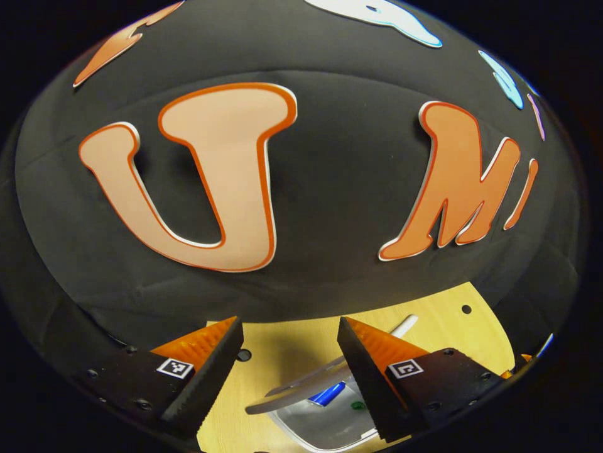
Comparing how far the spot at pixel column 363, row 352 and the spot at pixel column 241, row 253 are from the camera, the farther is the spot at pixel column 241, row 253.
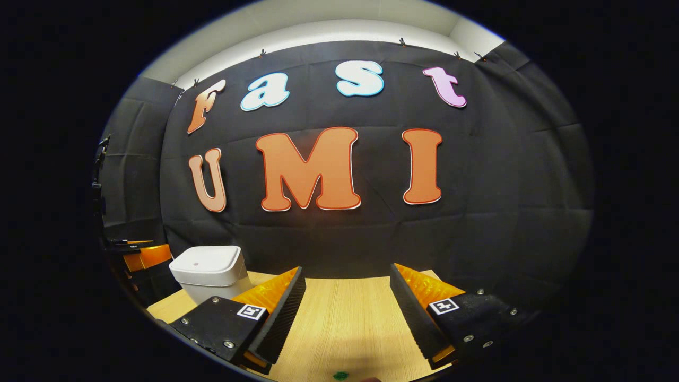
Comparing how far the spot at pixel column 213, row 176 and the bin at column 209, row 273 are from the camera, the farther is the spot at pixel column 213, row 176.
